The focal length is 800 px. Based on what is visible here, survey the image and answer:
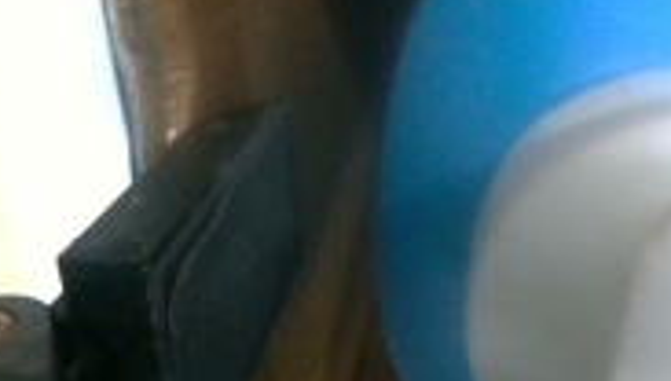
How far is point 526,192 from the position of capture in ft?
0.164

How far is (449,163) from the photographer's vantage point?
0.065m

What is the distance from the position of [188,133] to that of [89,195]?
0.735 feet

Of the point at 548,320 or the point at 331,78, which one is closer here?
the point at 548,320

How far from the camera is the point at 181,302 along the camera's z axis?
7.0 centimetres

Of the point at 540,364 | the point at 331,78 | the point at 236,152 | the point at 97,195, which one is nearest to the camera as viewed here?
the point at 540,364

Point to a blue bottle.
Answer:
[625, 78]

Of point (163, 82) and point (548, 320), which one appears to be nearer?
point (548, 320)

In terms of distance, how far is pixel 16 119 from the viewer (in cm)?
29.1

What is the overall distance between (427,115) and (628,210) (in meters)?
0.022

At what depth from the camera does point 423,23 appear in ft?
0.220

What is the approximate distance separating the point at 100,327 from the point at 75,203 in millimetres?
240

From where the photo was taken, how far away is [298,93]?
0.399ft

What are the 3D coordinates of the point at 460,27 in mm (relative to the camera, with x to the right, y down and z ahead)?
(10, -13, 64)

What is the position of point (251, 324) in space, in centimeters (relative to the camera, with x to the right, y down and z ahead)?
(-0.8, 1.3, 8.6)

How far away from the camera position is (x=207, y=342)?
76mm

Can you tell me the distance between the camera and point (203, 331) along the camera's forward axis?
0.075m

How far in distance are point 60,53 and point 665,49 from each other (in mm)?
249
